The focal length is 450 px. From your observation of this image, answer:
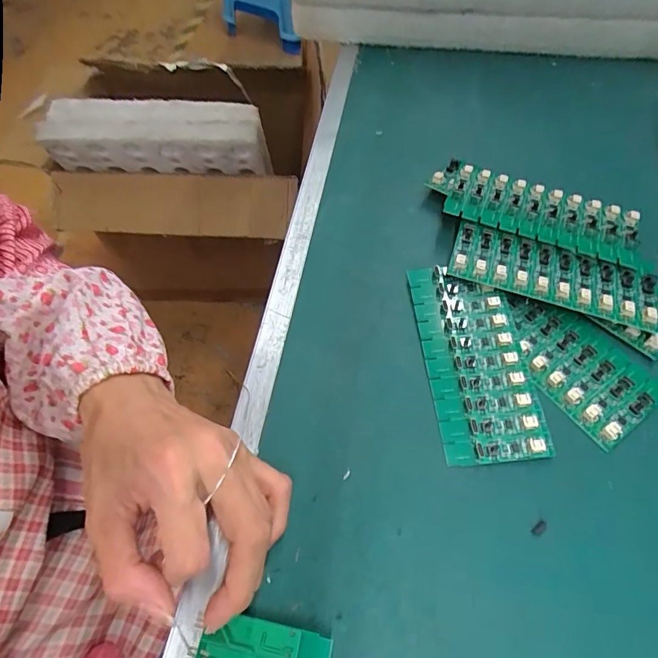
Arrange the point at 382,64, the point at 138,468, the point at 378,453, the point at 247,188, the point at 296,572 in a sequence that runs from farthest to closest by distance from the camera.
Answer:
1. the point at 247,188
2. the point at 382,64
3. the point at 378,453
4. the point at 296,572
5. the point at 138,468

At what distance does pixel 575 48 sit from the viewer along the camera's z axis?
47.3 centimetres

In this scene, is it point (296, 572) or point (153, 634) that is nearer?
point (296, 572)

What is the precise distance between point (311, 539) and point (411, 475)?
6.7cm

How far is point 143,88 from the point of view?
1.001 meters

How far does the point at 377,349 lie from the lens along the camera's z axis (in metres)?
0.305

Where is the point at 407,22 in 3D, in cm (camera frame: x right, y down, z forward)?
(8.6, -33.4, 49.5)

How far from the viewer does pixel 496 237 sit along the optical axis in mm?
330

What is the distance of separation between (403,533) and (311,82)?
97.8cm

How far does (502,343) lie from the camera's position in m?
0.296

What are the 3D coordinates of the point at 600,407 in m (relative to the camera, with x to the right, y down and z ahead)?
(0.168, 0.048, 0.282)

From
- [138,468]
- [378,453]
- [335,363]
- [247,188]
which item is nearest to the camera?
[138,468]

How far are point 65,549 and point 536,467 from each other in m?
0.324

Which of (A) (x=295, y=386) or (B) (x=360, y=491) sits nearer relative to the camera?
(B) (x=360, y=491)

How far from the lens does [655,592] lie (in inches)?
9.24

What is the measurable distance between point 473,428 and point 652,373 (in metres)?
0.129

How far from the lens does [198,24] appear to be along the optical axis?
2270 millimetres

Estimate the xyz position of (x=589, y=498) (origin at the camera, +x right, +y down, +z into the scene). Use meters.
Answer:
(0.148, 0.097, 0.259)

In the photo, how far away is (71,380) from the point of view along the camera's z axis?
252 millimetres

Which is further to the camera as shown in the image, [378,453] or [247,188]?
[247,188]

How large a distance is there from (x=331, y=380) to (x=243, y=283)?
790mm

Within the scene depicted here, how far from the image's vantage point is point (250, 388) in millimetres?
290

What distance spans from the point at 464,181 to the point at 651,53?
0.318m
